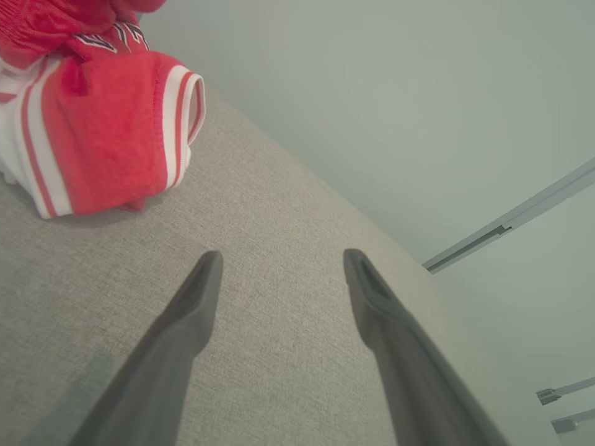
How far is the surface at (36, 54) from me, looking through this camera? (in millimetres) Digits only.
144
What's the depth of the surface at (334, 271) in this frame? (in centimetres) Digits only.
30.4
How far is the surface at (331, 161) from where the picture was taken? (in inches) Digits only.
29.2
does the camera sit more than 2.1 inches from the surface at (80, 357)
Yes
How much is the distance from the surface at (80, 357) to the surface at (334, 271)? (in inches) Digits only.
8.5
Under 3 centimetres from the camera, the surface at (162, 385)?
No
